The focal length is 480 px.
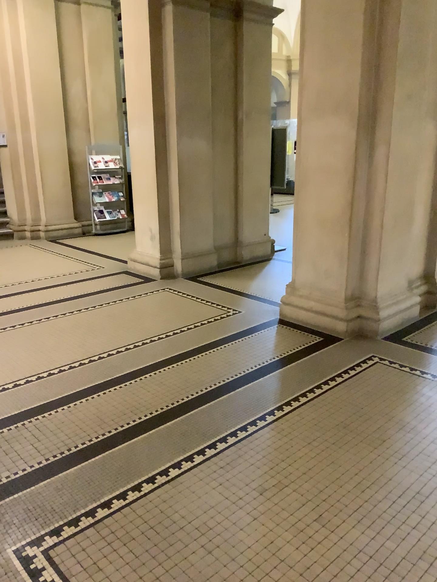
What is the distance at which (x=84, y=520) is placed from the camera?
205cm

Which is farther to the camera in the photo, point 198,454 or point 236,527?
point 198,454

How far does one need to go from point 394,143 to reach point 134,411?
2.86 m

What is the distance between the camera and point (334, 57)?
12.1ft

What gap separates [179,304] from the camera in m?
4.88

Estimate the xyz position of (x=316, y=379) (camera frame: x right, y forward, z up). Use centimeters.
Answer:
(67, 330, -65)

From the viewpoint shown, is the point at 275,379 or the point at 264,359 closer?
the point at 275,379

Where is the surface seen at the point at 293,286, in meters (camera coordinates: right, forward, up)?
(0.70, 4.45, -0.02)

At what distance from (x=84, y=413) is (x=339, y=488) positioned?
1.52m

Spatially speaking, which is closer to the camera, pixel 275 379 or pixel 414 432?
pixel 414 432

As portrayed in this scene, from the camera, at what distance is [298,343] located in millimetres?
3938

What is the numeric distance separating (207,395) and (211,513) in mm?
1066

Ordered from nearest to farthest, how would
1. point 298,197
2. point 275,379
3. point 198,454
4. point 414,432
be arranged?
1. point 198,454
2. point 414,432
3. point 275,379
4. point 298,197

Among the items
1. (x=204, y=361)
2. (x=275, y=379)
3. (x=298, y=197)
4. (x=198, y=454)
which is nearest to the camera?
(x=198, y=454)

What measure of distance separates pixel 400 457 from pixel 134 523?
135 centimetres

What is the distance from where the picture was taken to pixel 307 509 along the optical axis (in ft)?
6.92

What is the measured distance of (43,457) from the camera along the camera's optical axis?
2.47 m

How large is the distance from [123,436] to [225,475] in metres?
0.65

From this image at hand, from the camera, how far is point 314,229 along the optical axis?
162 inches

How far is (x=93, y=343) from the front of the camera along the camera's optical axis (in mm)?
3955

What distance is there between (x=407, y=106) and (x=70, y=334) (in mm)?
3333

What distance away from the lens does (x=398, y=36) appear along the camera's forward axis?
369 cm

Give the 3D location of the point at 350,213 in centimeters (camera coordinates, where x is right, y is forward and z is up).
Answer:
(110, 398, 58)
